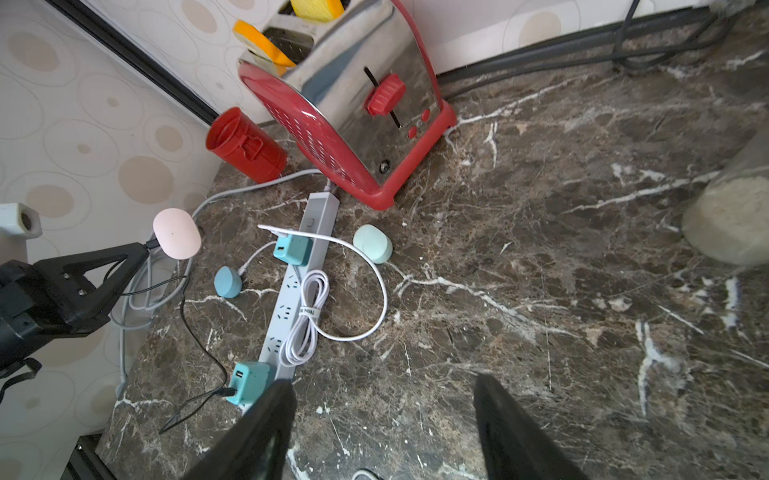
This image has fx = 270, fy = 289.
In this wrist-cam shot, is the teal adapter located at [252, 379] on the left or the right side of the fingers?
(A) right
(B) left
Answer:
(B)
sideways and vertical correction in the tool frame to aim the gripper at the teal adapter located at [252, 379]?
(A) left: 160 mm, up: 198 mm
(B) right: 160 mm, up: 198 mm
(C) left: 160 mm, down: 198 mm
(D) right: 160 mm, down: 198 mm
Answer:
(C)
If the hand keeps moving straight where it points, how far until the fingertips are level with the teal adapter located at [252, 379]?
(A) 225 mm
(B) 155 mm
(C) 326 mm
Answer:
(B)
